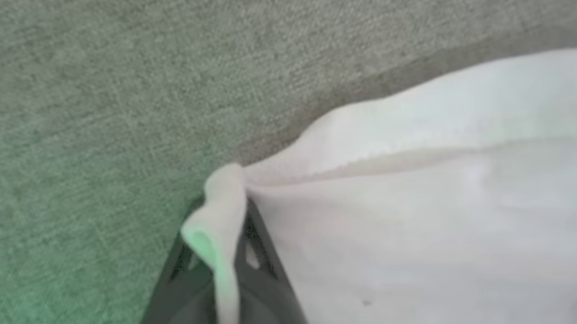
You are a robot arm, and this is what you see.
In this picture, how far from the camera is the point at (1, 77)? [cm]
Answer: 8.0 cm.
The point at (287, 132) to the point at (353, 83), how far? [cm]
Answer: 1.7 cm.
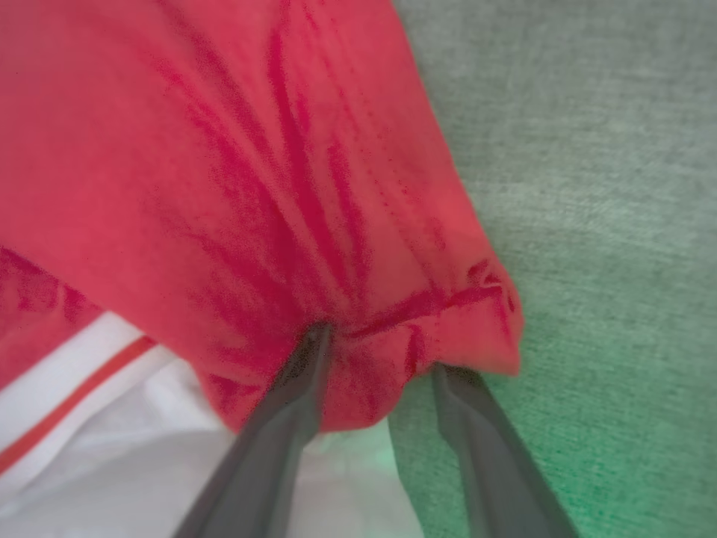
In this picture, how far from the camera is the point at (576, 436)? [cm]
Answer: 8.0 cm.
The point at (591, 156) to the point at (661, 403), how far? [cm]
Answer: 5.5 cm.
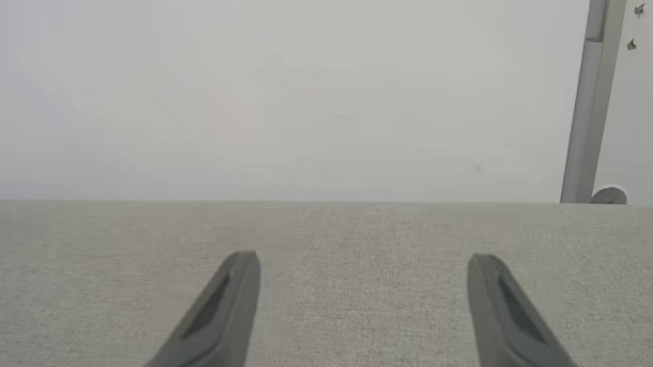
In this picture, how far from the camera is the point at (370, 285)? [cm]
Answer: 34.5 cm.
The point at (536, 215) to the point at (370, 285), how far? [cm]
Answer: 16.8 cm.
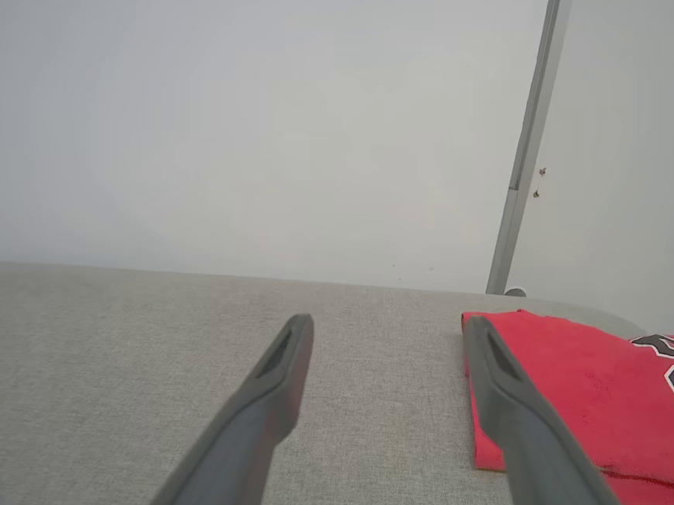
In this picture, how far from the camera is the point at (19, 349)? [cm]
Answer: 32.9 cm.
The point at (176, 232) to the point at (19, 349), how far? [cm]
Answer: 33.8 cm.
